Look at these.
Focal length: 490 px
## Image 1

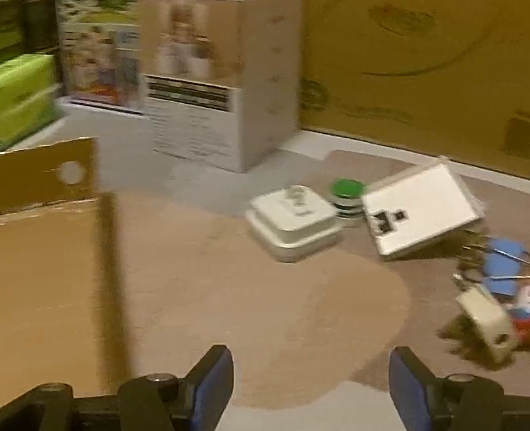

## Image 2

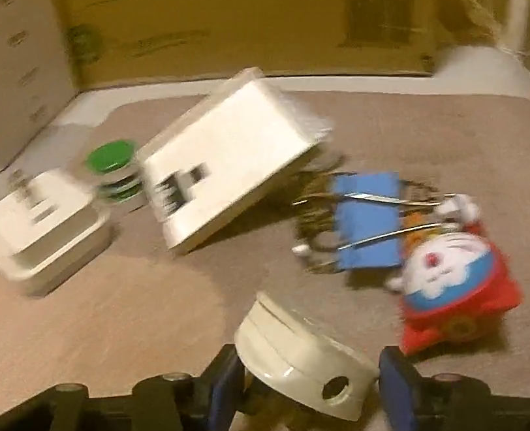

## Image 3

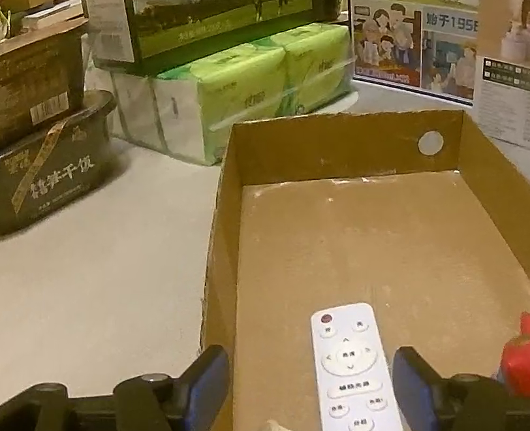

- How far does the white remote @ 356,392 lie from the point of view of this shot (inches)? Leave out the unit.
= 9.1
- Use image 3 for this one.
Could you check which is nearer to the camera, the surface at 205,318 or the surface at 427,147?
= surface at 205,318
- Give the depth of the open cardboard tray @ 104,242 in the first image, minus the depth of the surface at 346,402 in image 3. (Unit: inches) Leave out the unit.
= 6.8
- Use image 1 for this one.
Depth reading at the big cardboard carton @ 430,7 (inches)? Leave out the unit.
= 17.7
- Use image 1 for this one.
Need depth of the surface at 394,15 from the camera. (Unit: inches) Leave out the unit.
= 18.6
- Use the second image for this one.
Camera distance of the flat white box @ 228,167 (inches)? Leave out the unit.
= 10.1
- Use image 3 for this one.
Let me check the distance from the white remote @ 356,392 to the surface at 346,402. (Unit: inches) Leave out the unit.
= 0.3
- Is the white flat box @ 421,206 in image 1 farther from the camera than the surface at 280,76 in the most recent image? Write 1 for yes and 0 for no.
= 0
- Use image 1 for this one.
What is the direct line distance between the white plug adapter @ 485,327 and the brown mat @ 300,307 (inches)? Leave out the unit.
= 5.0
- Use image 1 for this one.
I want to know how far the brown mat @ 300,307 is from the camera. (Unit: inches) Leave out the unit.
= 13.3
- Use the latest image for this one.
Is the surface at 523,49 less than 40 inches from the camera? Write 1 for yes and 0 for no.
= 1
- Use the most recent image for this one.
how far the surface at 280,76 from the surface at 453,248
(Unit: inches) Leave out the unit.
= 11.1
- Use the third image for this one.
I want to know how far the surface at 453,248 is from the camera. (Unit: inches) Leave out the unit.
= 13.5
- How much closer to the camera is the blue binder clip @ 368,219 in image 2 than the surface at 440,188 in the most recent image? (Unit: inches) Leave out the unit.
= 8.3
